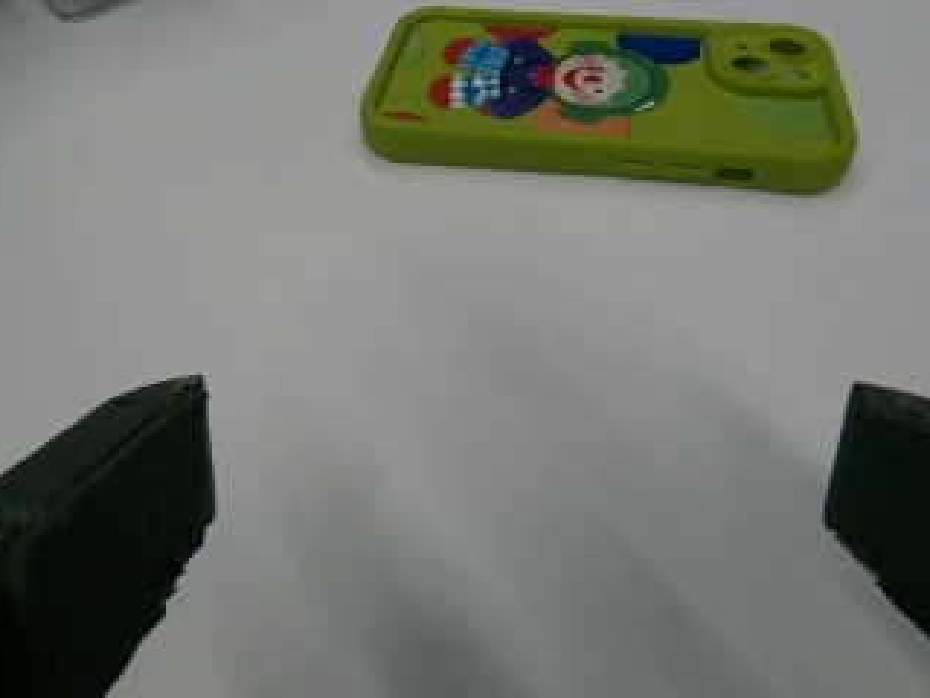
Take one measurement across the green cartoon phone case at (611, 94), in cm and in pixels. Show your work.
Physical size ~ 15.0 cm
Edges: (372, 76), (850, 113)
Size in pixels = sqrt((850 - 372)**2 + (113 - 76)**2) = 479 px
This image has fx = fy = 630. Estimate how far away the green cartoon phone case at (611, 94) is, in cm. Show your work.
Distance = focal length * physical size / size in pixels = 630 * 15.0 / 479 = 19.7 cm
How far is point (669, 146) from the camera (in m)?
0.185
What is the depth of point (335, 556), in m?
0.132
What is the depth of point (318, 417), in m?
0.152
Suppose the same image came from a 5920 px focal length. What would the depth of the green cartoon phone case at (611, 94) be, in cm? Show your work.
Distance = focal length * physical size / size in pixels = 5920 * 15.0 / 479 = 185.4 cm
